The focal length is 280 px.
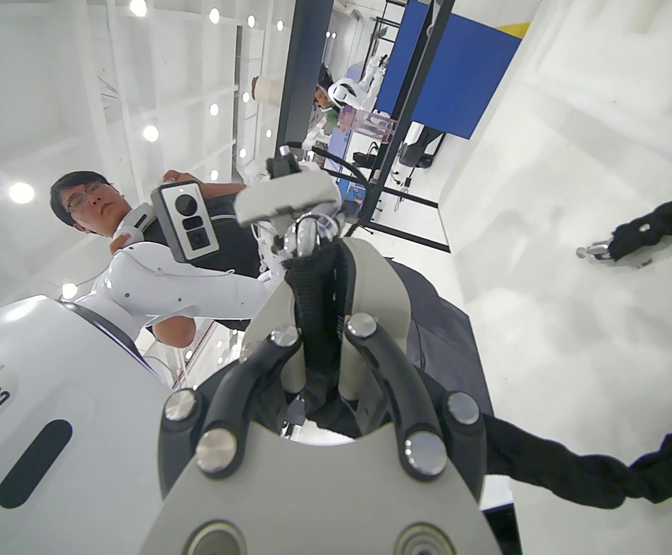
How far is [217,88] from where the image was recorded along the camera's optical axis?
4602 mm

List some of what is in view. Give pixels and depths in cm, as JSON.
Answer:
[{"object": "lock", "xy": [315, 336], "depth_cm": 11.0}]

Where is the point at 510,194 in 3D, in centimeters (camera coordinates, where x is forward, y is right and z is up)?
(40.4, 26.1, 12.4)

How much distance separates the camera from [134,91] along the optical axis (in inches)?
132.50

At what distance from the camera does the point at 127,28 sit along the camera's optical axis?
295.2 centimetres

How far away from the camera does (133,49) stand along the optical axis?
3.126 m

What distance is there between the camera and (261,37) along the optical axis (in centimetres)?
500.4

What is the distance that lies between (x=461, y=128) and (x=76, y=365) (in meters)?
2.008

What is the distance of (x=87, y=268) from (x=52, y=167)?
4.204 ft

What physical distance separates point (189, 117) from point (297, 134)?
4.619 metres

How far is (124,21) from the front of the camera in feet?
9.423

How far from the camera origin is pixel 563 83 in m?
0.298

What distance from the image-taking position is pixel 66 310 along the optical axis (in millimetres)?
299

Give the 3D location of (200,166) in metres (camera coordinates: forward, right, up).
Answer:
(4.816, -2.465, 1.980)

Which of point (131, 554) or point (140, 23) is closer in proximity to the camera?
point (131, 554)

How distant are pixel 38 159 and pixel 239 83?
11.740 ft

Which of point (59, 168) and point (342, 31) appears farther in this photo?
point (342, 31)

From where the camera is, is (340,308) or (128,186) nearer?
(340,308)
